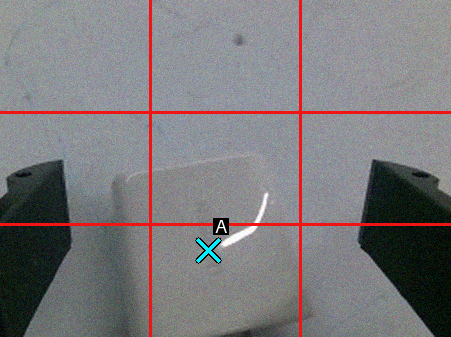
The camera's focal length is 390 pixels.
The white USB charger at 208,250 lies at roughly 4 in from the camera.
